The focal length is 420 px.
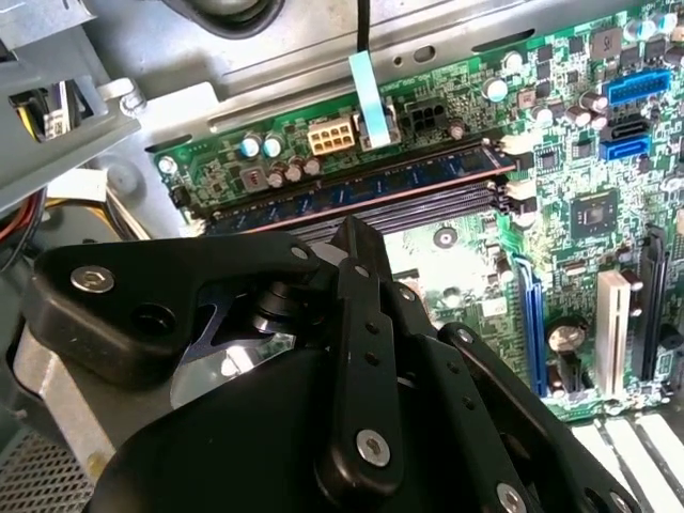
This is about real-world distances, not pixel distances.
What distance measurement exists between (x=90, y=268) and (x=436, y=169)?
0.442 ft

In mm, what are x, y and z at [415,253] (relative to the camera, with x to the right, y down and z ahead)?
(39, -1, 220)

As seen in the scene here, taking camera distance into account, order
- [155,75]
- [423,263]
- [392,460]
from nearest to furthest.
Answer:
[392,460] → [155,75] → [423,263]

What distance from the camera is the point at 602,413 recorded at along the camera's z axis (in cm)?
28.1

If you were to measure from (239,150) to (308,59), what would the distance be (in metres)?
0.050

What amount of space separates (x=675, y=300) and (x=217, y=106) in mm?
262

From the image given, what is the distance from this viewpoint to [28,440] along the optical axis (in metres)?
0.193

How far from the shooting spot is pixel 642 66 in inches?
6.75

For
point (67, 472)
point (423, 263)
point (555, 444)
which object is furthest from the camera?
point (423, 263)

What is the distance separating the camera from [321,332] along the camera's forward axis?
4.00 inches

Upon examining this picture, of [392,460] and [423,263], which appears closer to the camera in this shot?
[392,460]

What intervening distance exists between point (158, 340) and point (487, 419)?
2.39 inches

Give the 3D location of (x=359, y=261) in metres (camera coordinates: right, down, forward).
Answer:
(0.006, 0.002, 0.125)

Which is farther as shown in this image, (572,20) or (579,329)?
(579,329)

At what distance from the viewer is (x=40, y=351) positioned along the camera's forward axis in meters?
0.066

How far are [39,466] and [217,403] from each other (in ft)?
0.556

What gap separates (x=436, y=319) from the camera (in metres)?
0.242

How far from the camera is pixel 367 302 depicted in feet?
0.333

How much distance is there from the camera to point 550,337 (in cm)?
23.9

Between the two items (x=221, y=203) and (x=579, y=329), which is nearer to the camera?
(x=221, y=203)

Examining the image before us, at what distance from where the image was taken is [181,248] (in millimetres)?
88

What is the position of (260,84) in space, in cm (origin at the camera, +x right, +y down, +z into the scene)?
(-3.7, -7.8, 19.1)

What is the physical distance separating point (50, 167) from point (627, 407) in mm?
343
